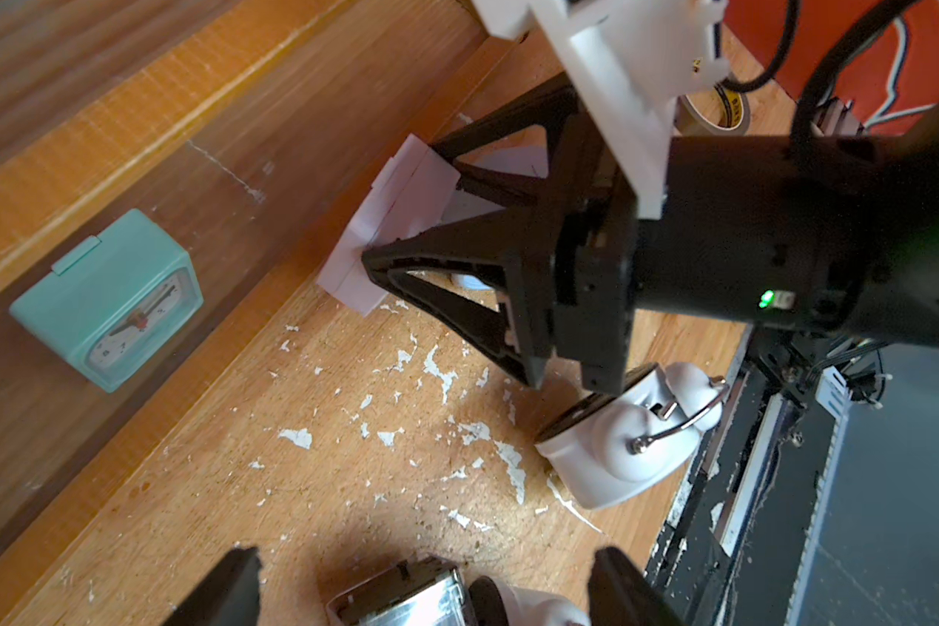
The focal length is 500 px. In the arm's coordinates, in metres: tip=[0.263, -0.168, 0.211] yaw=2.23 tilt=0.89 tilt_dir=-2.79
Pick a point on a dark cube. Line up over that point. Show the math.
Dark cube: pixel (404, 621)
Where the gripper would land: (291, 519)
Offset right in the picture ≈ 0.045 m
Offset up in the picture ≈ -0.037 m
Picture right, in the arm's axes = (cos(yaw), sin(yaw)) = (cos(2.23), sin(2.23)) = (-0.612, 0.790)
Picture up, in the arm's axes = (-sin(yaw), cos(yaw)) = (-0.790, -0.612)
Move = offset right × picture right + offset up × picture up = 0.045 × (-0.612, 0.790) + (-0.037) × (-0.790, -0.612) = (0.002, 0.058) m
Target = tip + move = (0.263, -0.168) + (0.002, 0.058) = (0.265, -0.110) m
Distance to move = √(0.002² + 0.058²) = 0.058 m
Lined up before moving (within 0.02 m)? 0.058 ≥ 0.02, so no
